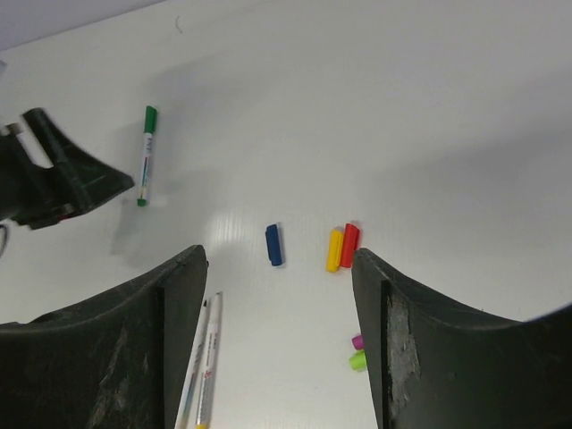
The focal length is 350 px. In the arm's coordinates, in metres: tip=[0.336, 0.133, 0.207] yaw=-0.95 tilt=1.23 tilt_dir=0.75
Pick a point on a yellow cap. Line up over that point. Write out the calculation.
Yellow cap: pixel (336, 237)
Where the gripper would land: (359, 294)
Error right in the picture ≈ -0.018 m
Error up in the picture ≈ 0.054 m
Picture right, in the arm's axes = (cos(yaw), sin(yaw)) = (cos(-0.95), sin(-0.95)) = (0.582, -0.813)
Picture up, in the arm's axes = (-sin(yaw), cos(yaw)) = (0.813, 0.582)
Move = error right * picture right + error up * picture up = -0.018 * (0.582, -0.813) + 0.054 * (0.813, 0.582) = (0.033, 0.046) m
Target = tip + move = (0.336, 0.133) + (0.033, 0.046) = (0.369, 0.179) m
Distance to move = sqrt(0.033^2 + 0.046^2) = 0.057 m
Lined up already (within 0.02 m)? 0.057 >= 0.02, so no
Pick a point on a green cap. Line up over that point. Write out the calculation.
Green cap: pixel (149, 112)
Where the gripper would land: (359, 294)
Error right in the picture ≈ -0.262 m
Error up in the picture ≈ 0.242 m
Picture right, in the arm's axes = (cos(yaw), sin(yaw)) = (cos(-0.95), sin(-0.95)) = (0.582, -0.813)
Picture up, in the arm's axes = (-sin(yaw), cos(yaw)) = (0.813, 0.582)
Move = error right * picture right + error up * picture up = -0.262 * (0.582, -0.813) + 0.242 * (0.813, 0.582) = (0.044, 0.354) m
Target = tip + move = (0.336, 0.133) + (0.044, 0.354) = (0.380, 0.487) m
Distance to move = sqrt(0.044^2 + 0.354^2) = 0.357 m
Lined up already (within 0.02 m)? 0.357 >= 0.02, so no
